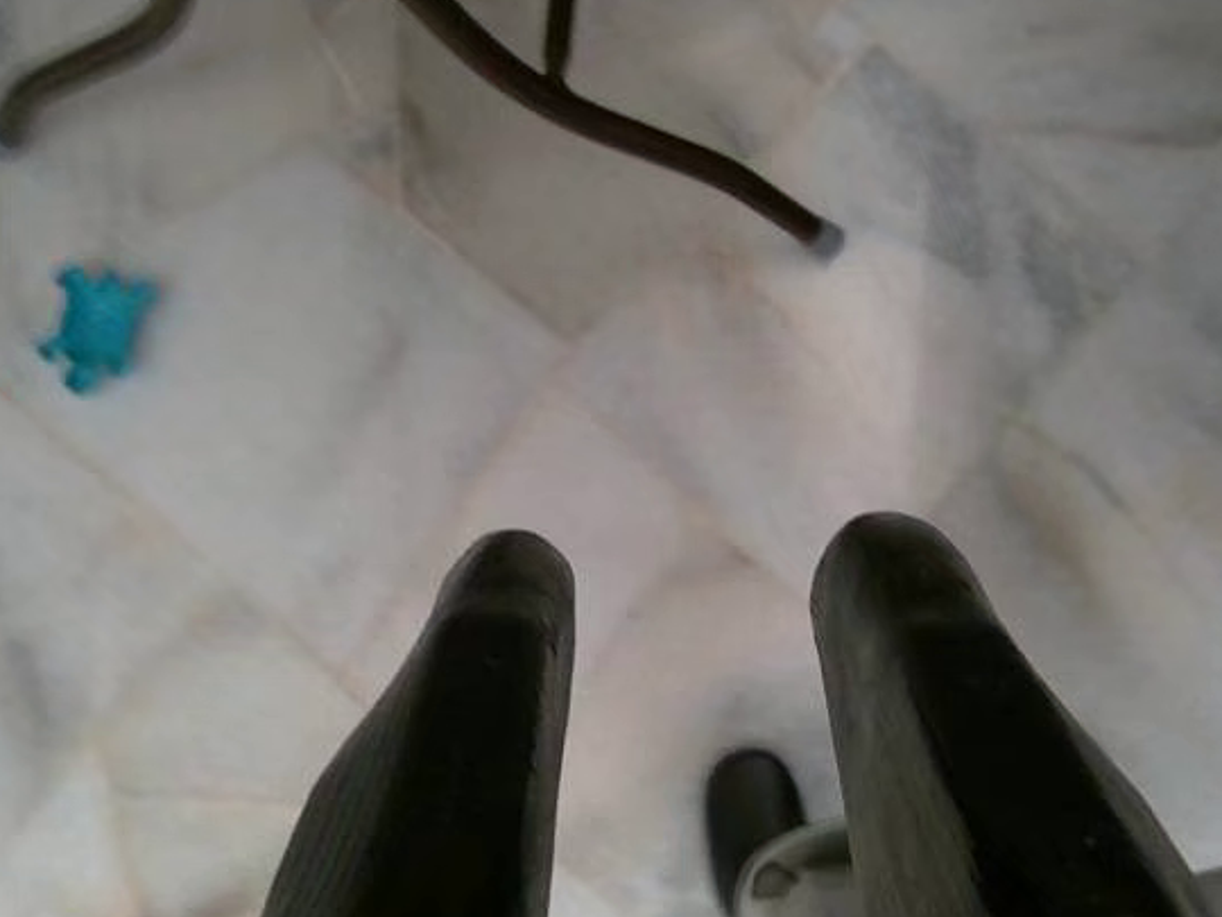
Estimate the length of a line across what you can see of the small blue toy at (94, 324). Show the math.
True size ~ 9.0 cm
Endpoints: (74, 390), (111, 271)
Size in the image = sqrt((111 - 74)**2 + (390 - 271)**2) = 125 px
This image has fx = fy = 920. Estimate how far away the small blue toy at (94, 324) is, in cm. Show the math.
Depth = focal length * true size / size in the image = 920 * 9.0 / 125 = 66.2 cm
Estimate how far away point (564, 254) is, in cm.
66.9
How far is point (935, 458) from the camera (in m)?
0.655
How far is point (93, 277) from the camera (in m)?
0.657
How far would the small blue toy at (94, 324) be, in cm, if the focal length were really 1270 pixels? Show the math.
Depth = focal length * true size / size in the image = 1270 * 9.0 / 125 = 91.4 cm
